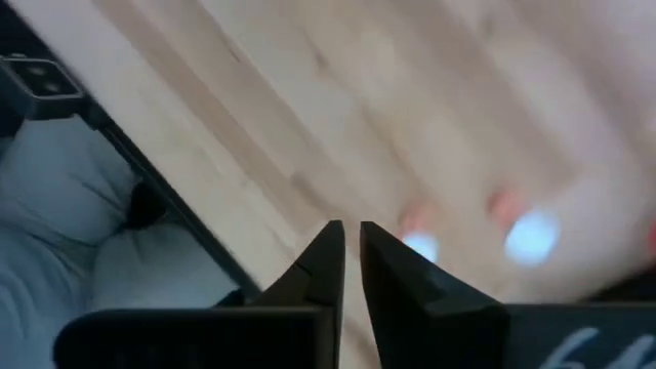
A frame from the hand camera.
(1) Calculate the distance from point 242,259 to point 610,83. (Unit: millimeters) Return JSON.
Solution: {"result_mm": 328}
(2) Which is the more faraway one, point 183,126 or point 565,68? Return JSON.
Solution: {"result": "point 183,126"}
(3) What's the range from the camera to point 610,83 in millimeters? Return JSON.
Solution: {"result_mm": 222}
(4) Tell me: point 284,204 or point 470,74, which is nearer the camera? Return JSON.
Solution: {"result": "point 470,74"}
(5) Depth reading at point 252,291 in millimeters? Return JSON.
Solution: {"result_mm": 334}
